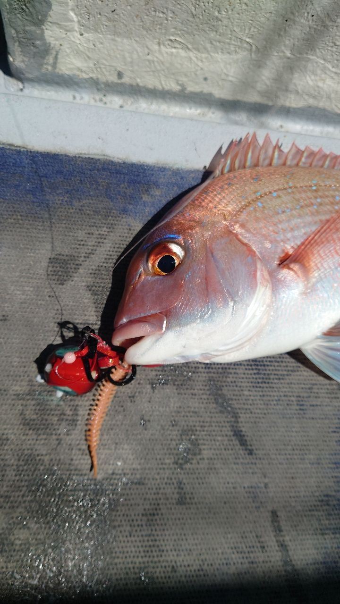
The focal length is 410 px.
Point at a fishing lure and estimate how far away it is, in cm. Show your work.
Pixel: (85, 374)
Edges: (67, 321), (96, 476)
Apparent span = √((96 - 67)² + (476 - 321)²) = 158 px
Physical span ≈ 10.5 cm
Distance from the camera = focal length × physical span / apparent span = 410 × 10.5 / 158 = 27.2 cm
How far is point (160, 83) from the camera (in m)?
0.325
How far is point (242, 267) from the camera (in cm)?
24.5
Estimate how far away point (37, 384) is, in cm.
28.5
